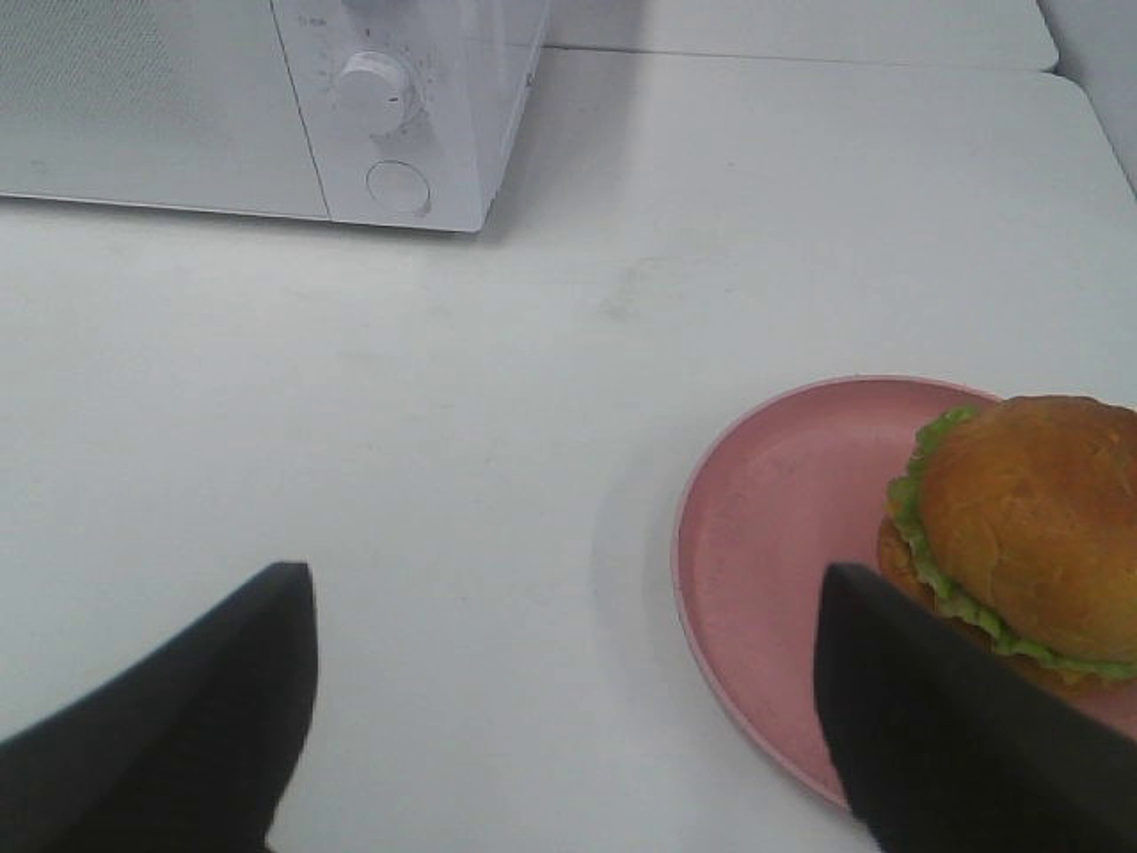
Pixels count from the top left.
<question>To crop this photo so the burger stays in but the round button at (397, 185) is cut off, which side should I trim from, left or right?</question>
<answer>Left</answer>
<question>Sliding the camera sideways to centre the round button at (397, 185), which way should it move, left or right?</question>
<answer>Left</answer>
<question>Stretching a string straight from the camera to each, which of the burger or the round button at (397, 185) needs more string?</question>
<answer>The round button</answer>
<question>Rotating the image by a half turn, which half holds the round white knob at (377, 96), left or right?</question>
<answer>Right</answer>
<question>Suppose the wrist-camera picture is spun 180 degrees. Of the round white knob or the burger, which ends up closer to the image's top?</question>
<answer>The burger</answer>
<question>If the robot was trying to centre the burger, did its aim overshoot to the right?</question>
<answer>No</answer>
